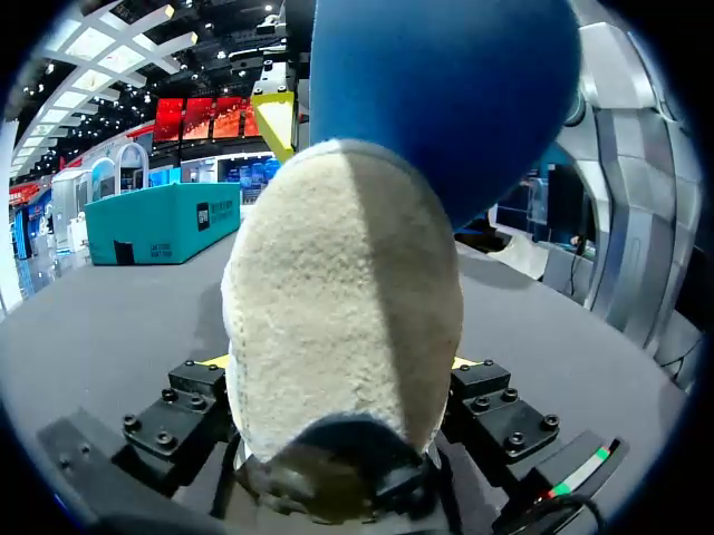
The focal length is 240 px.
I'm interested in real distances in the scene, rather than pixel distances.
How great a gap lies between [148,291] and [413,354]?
339 mm

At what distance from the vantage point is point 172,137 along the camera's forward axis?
3.536 meters

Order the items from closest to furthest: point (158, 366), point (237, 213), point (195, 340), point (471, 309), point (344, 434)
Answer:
1. point (344, 434)
2. point (158, 366)
3. point (195, 340)
4. point (471, 309)
5. point (237, 213)

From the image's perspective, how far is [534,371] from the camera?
0.420 ft

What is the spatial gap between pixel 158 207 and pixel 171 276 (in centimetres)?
12.7

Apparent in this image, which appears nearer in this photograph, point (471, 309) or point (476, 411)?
point (476, 411)

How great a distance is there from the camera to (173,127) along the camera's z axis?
11.341ft

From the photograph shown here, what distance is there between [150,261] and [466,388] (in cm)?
47.9

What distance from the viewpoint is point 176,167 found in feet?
12.822

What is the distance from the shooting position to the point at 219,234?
502 mm

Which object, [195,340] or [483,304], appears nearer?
[195,340]

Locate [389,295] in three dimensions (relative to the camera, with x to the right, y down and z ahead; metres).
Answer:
(0.007, 0.005, 0.041)

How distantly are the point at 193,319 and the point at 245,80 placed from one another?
5.719 meters

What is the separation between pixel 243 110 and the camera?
3873 mm

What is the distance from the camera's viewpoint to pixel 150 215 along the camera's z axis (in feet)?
0.957

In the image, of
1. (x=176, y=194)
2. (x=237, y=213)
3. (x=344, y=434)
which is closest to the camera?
(x=344, y=434)

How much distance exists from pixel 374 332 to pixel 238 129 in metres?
5.477

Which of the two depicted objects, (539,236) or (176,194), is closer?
(176,194)

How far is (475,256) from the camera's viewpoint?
1.451ft

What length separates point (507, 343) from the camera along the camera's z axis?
0.168 metres

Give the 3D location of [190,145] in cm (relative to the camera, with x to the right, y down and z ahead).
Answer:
(-351.1, -267.5, 380.0)

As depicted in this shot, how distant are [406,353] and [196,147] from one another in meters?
5.725

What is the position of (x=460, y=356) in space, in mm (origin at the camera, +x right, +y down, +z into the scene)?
(86, 69, 160)
